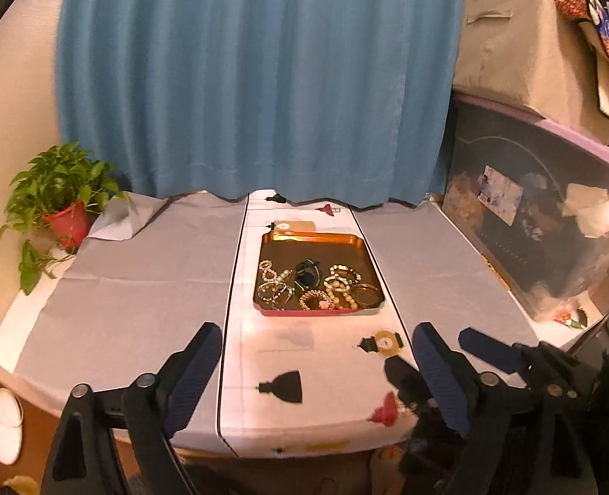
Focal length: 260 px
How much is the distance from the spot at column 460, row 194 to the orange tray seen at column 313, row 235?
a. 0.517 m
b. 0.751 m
a
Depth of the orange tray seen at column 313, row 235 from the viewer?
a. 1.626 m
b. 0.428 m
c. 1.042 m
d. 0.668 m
d
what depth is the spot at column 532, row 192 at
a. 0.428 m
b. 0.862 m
a
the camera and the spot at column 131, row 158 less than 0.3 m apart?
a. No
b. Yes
a
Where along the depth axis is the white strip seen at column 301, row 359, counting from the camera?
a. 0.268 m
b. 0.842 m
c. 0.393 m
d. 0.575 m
c
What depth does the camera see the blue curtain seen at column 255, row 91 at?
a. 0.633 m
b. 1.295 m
a
